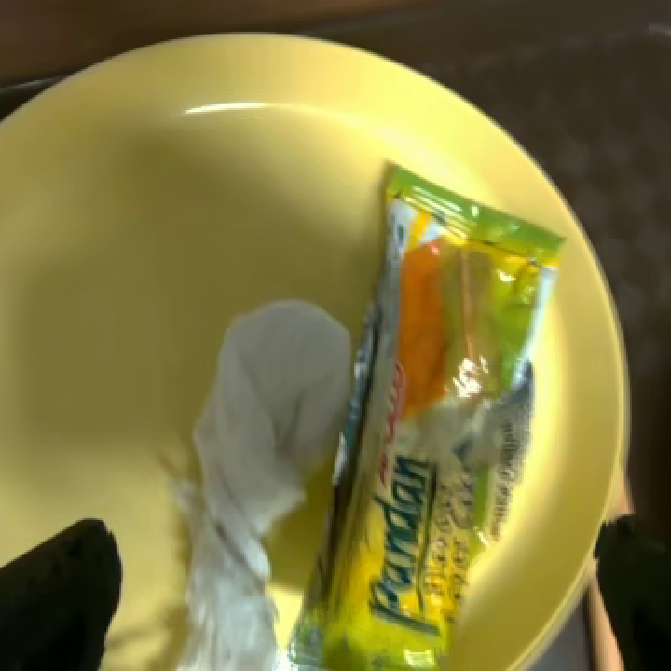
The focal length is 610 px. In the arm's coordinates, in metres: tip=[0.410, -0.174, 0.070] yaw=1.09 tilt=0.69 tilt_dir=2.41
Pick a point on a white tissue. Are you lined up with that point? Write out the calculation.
White tissue: at (265, 429)
Going straight down, the gripper lands at: (302, 517)
Offset right in the image ~ -0.012 m
Offset up in the image ~ 0.021 m
Image right, in the arm's axes = (cos(yaw), sin(yaw)) = (cos(1.09), sin(1.09)) = (0.462, 0.887)
Image up, in the arm's axes = (-sin(yaw), cos(yaw)) = (-0.887, 0.462)
Move = offset right * image right + offset up * image up = -0.012 * (0.462, 0.887) + 0.021 * (-0.887, 0.462) = (-0.024, -0.001) m
Goal = tip + move = (0.410, -0.174) + (-0.024, -0.001) = (0.386, -0.175) m
Length of the move = sqrt((-0.024)**2 + (-0.001)**2) = 0.024 m
Lined up (within 0.02 m)? 0.024 >= 0.02, so no
